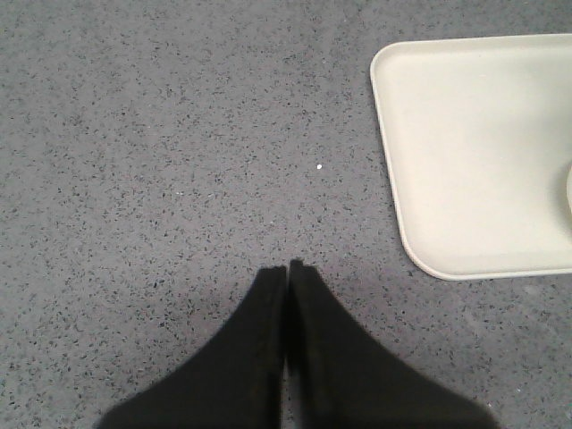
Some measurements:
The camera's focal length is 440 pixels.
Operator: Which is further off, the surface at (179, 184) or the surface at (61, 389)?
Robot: surface at (179, 184)
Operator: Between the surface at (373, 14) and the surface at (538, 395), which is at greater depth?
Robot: surface at (373, 14)
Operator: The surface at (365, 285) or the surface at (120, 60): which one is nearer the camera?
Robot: surface at (365, 285)
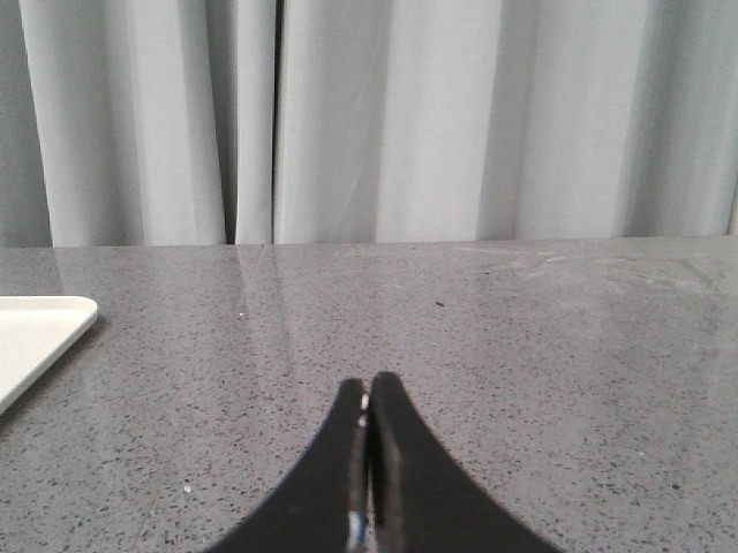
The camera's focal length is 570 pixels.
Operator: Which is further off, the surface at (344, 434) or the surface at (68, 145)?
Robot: surface at (68, 145)
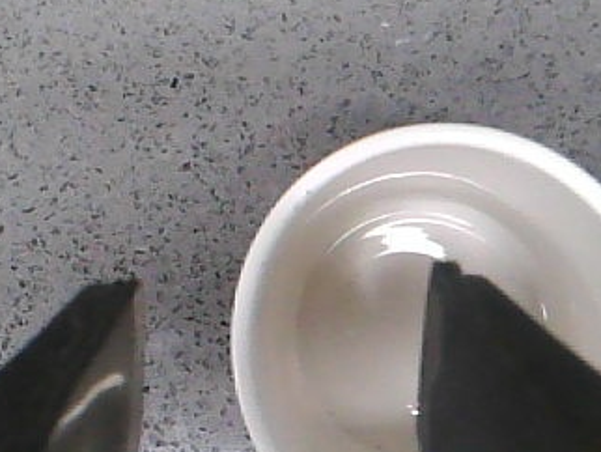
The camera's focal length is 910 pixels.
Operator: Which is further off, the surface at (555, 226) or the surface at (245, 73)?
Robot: surface at (245, 73)
